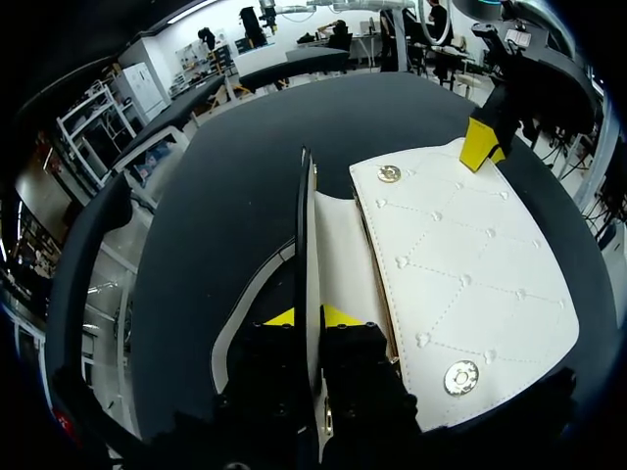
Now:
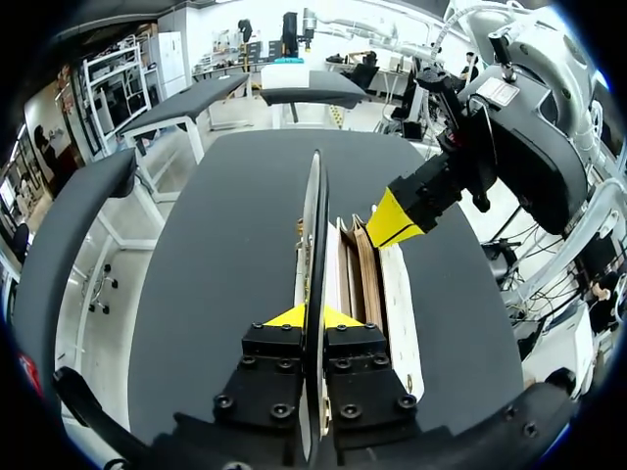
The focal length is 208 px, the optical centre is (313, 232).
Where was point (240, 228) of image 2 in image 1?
[239, 195]
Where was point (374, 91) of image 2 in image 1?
[355, 59]
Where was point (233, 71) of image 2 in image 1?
[209, 78]
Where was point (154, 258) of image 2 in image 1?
[141, 269]
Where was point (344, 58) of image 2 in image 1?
[314, 35]
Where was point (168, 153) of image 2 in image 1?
[167, 174]
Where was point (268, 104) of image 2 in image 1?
[252, 91]
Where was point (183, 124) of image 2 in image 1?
[170, 136]
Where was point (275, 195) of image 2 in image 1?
[278, 146]
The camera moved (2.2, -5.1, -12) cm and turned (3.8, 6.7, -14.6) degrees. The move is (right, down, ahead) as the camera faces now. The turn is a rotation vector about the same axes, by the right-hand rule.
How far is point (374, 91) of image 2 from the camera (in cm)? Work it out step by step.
Match in image 1: (355, 59)
Lens distortion: too large to triangulate
Estimated depth ~ 402.4 cm
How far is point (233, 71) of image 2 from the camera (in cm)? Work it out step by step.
Match in image 1: (209, 78)
Lens distortion: too large to triangulate
Estimated depth ~ 353.7 cm
